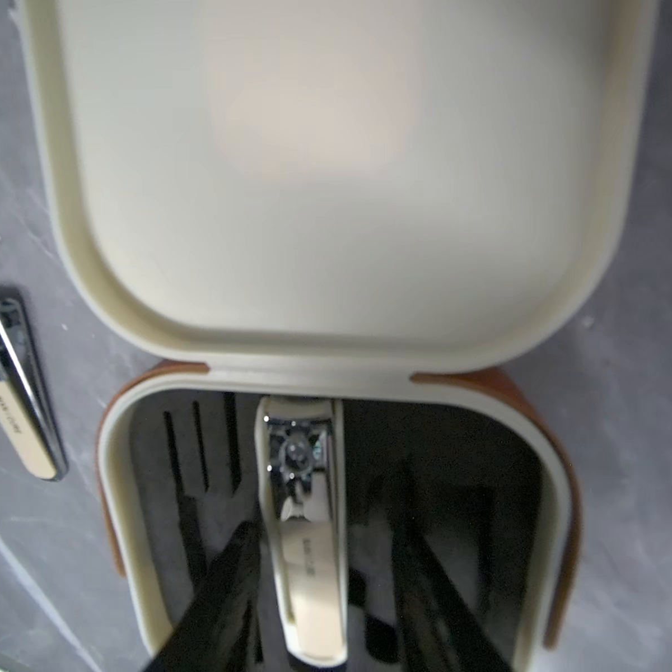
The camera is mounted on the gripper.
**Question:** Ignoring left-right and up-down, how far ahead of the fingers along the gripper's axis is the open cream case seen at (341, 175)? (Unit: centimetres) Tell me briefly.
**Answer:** About 2.2 cm, forward only.

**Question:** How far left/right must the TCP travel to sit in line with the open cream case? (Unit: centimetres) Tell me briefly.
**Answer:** Roughly 0.7 cm to the right.

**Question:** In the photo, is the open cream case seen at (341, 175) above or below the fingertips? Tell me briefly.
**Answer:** The open cream case seen at (341, 175) appears above the fingertips in the photo.

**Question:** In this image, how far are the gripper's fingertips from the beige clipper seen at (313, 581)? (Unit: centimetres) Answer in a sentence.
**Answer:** It's 1.0 cm.

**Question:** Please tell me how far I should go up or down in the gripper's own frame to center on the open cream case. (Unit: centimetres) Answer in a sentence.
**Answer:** You need 8.0 cm up.

